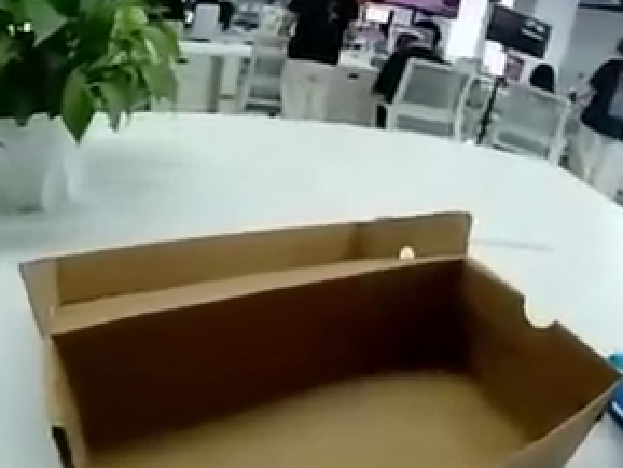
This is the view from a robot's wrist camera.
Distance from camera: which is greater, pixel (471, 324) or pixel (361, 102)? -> pixel (361, 102)
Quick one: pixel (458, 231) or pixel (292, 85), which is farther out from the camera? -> pixel (292, 85)
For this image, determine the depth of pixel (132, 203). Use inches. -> 22.2 inches
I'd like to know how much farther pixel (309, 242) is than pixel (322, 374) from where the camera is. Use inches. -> 5.4 inches
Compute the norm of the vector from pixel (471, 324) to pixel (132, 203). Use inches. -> 17.5 inches
